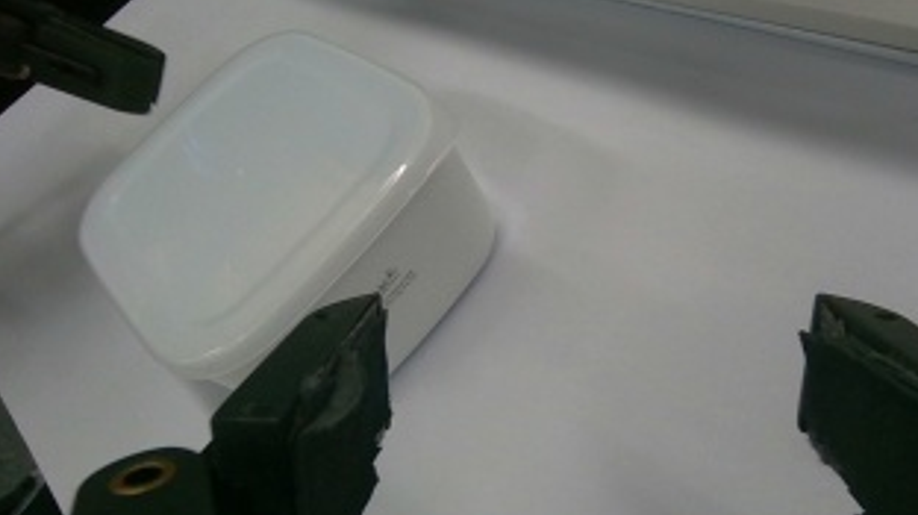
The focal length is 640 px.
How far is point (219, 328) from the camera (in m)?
0.178
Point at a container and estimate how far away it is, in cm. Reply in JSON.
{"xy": [286, 198], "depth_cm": 19.7}
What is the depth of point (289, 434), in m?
0.068
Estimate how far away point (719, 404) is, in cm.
18.6
